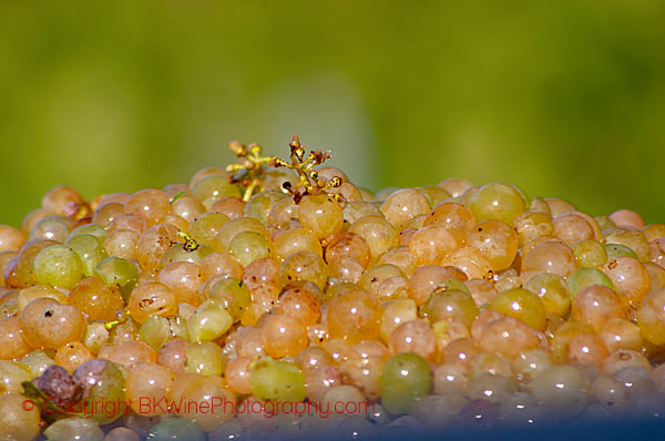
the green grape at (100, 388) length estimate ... 1.5 cm
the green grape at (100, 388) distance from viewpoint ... 24.5 cm
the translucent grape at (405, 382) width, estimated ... 1.4 cm
